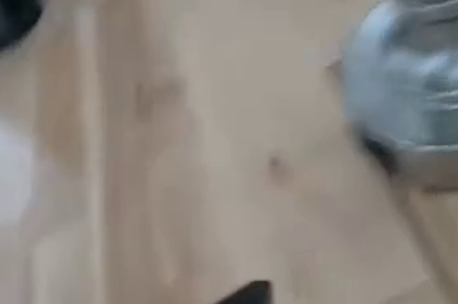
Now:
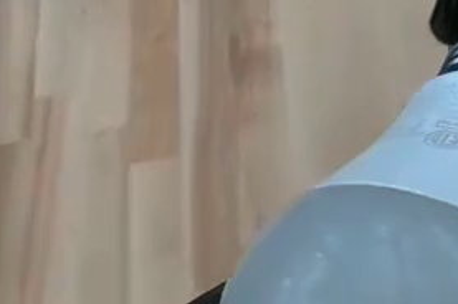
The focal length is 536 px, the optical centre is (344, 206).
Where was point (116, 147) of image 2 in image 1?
[19, 233]
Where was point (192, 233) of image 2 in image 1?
[105, 294]
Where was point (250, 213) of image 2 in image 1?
[172, 246]
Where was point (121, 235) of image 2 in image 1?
out of view
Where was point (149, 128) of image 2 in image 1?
[54, 200]
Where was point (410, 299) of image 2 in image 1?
out of view
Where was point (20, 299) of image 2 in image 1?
out of view
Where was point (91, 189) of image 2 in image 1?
out of view
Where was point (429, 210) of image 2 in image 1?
out of view
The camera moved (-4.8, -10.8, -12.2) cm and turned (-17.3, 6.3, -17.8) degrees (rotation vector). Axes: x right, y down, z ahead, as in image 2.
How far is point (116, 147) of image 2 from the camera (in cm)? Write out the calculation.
Same point in image 1: (19, 233)
Lens distortion: small
With the camera's turn undone = (19, 233) rotated by (17.3, -6.3, 17.8) degrees = (-56, -62)
Shift in y = -62 - 147 = -209 px
Pixels from centre = -62 - 206 = -268 px
Depth = (focal length · move down - pixels from centre · move ahead) / shift = (536 · (-10.8) - (-268) · (-12.2)) / (-209) = (-5788.8 - 3269.6) / (-209) = -9058.4 / (-209) = 43.3 cm
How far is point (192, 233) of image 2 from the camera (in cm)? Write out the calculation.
Same point in image 1: (105, 294)
Lens distortion: small
With the camera's turn undone = (105, 294) rotated by (17.3, -6.3, 17.8) degrees = (35, 40)
Shift in y = 40 - 233 = -193 px
Pixels from centre = 40 - 206 = -166 px
Depth = (focal length · move down - pixels from centre · move ahead) / shift = (536 · (-10.8) - (-166) · (-12.2)) / (-193) = (-5788.8 - 2025.2) / (-193) = -7814 / (-193) = 40.5 cm
